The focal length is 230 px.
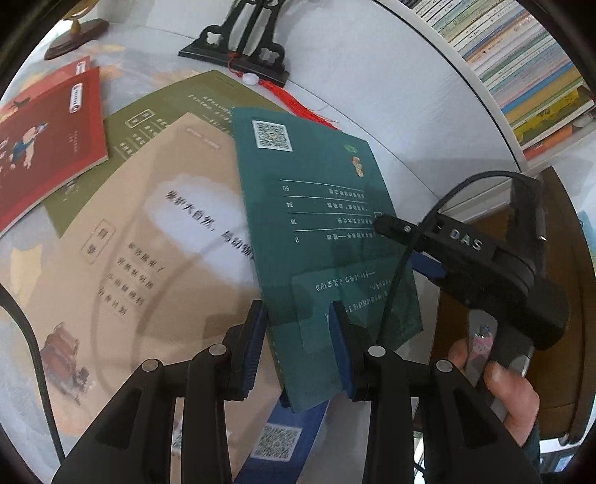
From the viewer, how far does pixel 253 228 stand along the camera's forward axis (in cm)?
13.6

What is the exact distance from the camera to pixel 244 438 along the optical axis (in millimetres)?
99

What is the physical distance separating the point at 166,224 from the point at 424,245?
0.172 m

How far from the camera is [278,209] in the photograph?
0.486ft

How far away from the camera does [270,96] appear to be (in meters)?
0.233

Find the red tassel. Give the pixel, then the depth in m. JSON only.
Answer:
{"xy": [290, 101], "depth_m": 0.237}

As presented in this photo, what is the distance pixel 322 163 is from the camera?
0.183 metres

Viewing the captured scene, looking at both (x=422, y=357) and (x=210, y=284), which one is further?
(x=422, y=357)

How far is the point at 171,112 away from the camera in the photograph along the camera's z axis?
151 millimetres

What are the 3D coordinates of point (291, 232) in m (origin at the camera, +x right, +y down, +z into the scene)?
(-0.003, -0.010, 0.148)

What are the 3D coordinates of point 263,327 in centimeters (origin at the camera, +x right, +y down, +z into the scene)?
(-1.5, 3.8, 10.5)

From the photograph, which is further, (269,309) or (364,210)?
(364,210)

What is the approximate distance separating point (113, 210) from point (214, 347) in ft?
0.331

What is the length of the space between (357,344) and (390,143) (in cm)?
32.0

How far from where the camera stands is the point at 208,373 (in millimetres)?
64

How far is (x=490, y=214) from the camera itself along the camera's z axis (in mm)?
305

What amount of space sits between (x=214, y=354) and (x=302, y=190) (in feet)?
0.410

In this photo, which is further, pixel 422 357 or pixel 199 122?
pixel 422 357
